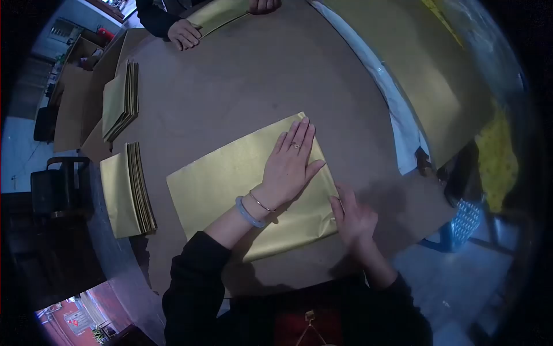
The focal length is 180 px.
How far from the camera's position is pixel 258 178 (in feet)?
1.094

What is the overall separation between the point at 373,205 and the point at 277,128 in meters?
0.252

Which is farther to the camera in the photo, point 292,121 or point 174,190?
point 174,190

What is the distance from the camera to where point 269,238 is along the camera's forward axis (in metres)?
0.332

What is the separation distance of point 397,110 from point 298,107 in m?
0.209

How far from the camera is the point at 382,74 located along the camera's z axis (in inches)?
10.34

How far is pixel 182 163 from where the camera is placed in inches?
14.85

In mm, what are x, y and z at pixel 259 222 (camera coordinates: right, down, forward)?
(-19, 78, 294)

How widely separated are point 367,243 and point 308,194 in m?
0.149

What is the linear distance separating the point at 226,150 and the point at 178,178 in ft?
0.460

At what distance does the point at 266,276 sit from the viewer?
34.3 cm

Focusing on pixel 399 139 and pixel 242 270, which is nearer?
pixel 399 139

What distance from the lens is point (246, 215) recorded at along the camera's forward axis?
27.2 cm

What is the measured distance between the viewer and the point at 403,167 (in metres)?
0.294

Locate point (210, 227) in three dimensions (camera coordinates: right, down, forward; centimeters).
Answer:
(-10.0, 8.6, 27.3)

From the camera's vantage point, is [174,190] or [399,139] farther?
[174,190]

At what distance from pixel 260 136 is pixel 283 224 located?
179 mm

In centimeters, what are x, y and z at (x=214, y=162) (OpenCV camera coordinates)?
(-11.8, -2.8, 35.7)

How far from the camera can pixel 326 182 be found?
0.324 metres

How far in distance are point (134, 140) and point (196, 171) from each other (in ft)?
0.867

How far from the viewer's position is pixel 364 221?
264 mm
